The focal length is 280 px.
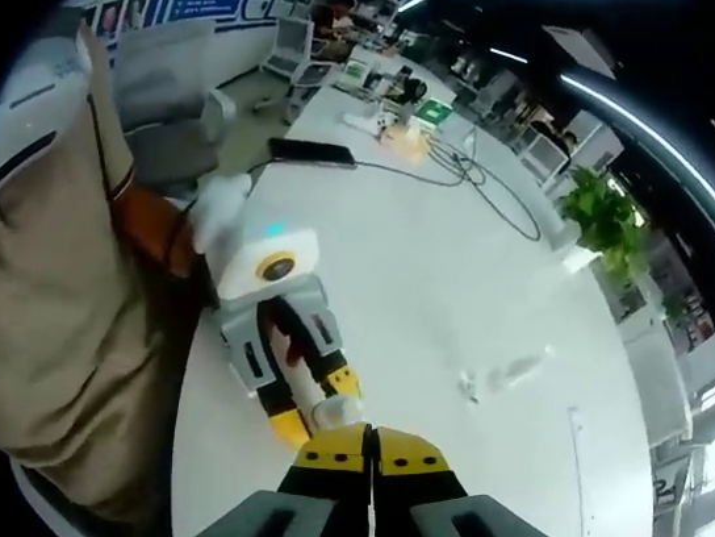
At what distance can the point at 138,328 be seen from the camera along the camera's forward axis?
21.5 cm

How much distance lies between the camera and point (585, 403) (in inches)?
14.74

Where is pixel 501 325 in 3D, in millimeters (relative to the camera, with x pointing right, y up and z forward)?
(231, -89, 400)

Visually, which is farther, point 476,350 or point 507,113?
point 507,113

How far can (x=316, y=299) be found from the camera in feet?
0.722

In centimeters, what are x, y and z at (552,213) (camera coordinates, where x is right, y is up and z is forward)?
(89.2, 27.6, 104.8)

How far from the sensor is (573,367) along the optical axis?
1.391 ft

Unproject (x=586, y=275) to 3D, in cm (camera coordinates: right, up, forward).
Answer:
(88.3, -0.6, 81.4)

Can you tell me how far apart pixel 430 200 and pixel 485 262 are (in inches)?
6.63

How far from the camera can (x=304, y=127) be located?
547 millimetres

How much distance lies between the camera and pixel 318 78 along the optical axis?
6.348ft

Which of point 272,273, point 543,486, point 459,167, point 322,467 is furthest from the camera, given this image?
point 459,167

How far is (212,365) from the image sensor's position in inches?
8.41

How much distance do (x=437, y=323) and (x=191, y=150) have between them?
106.6cm

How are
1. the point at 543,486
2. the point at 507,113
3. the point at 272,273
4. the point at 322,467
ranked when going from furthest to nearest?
the point at 507,113
the point at 543,486
the point at 272,273
the point at 322,467

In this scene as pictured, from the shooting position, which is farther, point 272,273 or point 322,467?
point 272,273

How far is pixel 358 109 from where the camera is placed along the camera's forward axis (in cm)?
76.3

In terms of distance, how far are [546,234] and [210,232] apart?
98.6cm

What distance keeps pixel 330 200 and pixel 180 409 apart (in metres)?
0.340

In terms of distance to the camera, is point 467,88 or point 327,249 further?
point 467,88

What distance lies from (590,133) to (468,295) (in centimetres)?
485.9

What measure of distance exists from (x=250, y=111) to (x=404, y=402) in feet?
8.305

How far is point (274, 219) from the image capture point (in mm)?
165
